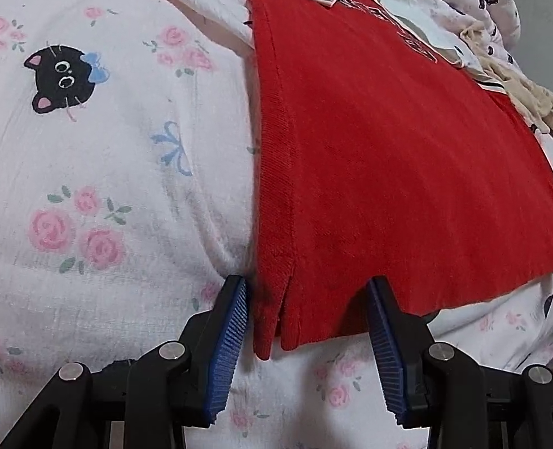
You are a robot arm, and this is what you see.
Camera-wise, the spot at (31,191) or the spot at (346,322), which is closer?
The spot at (31,191), by the look of it.

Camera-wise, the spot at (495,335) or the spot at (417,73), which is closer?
The spot at (495,335), by the look of it.

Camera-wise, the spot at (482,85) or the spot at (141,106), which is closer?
The spot at (141,106), by the look of it.

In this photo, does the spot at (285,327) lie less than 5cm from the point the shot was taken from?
No.

